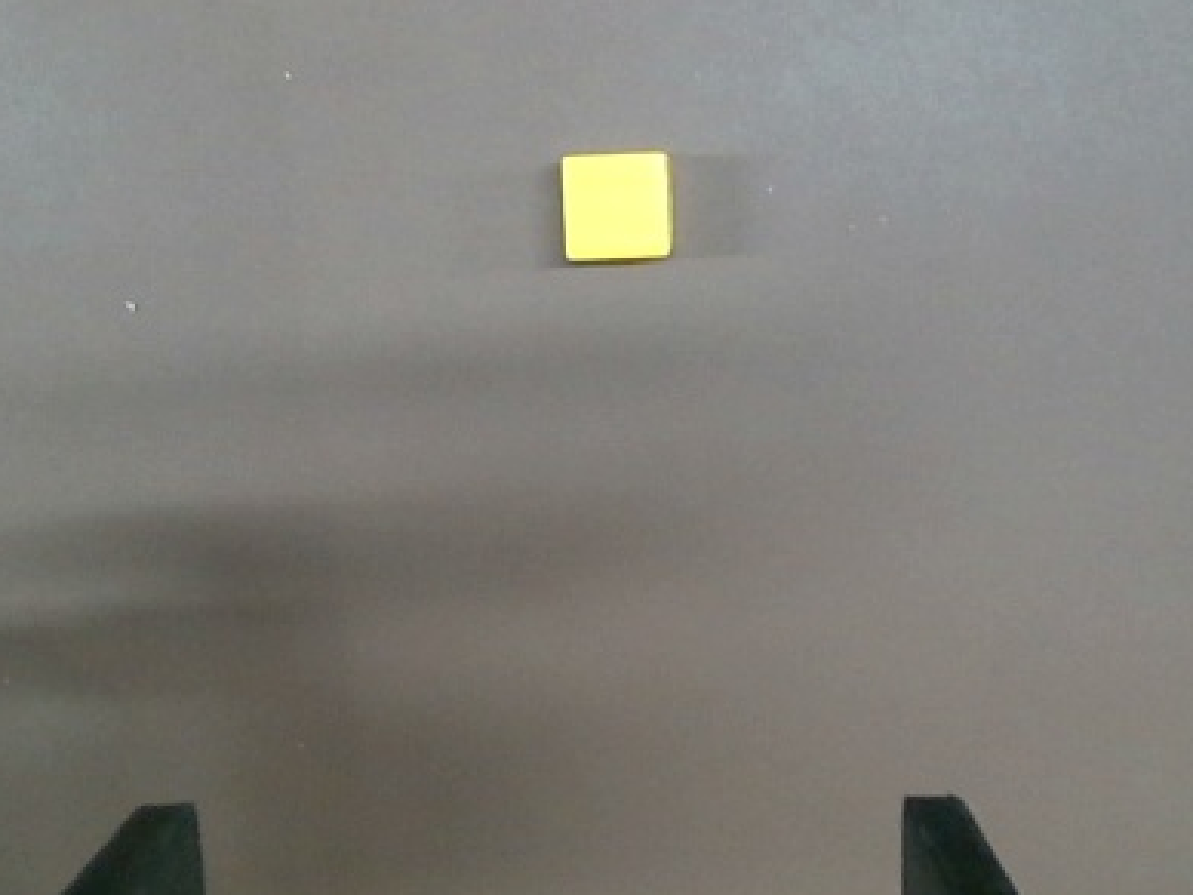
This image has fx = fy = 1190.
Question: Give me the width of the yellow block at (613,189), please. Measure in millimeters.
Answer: It's about 53 millimeters across.

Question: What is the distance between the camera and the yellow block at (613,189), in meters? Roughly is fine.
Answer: The depth is 0.58 meters.

